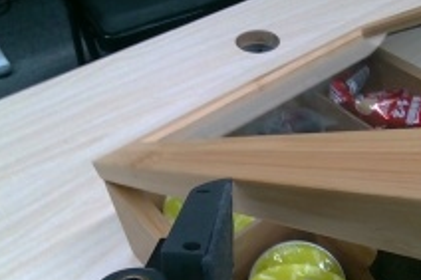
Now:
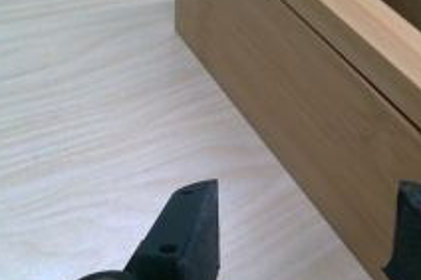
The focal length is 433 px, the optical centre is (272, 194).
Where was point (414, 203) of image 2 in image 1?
on the gripper
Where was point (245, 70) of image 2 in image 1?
out of view
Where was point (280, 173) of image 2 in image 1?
out of view
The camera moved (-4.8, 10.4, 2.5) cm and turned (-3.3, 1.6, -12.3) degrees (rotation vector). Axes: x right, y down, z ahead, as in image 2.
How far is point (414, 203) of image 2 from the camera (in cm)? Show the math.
In image 1: it moves with the camera, so can't triangulate
Depth by eye ≈ 9.3 cm
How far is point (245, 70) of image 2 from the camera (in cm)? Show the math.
In image 1: out of view, so can't triangulate
Depth by eye ≈ 21.6 cm
